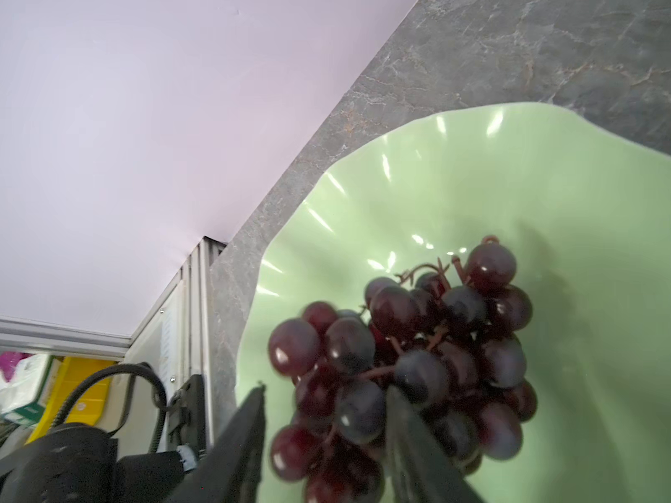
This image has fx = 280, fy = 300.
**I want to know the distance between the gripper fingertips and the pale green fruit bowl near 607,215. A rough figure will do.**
about 4 in

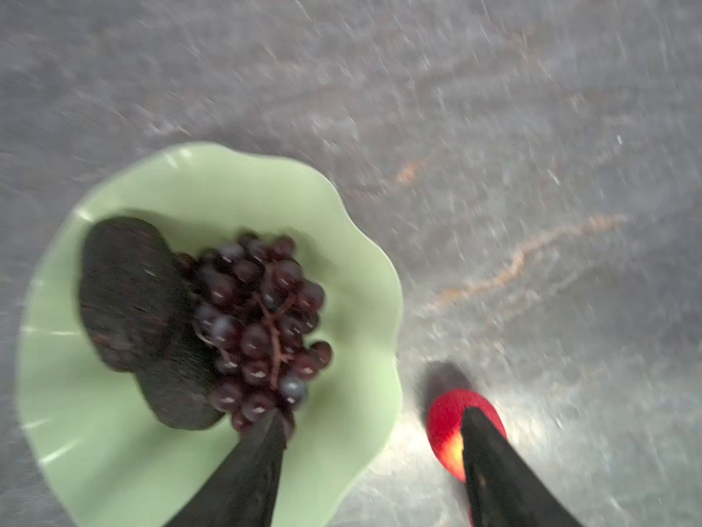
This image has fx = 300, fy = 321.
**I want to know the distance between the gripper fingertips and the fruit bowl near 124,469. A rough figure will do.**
about 7 in

